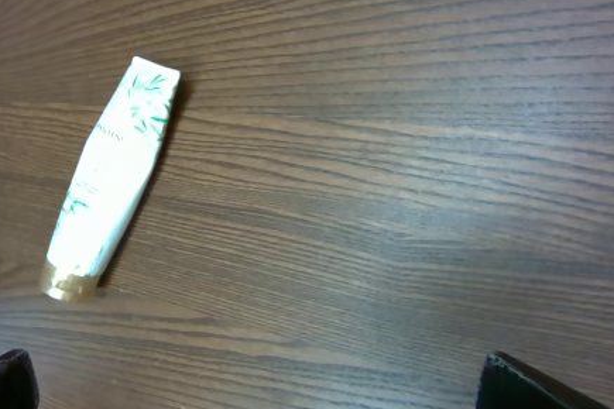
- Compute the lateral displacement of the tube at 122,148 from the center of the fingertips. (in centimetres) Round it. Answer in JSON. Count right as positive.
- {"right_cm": -11}
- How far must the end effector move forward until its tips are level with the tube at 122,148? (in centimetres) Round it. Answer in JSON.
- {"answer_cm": 29}
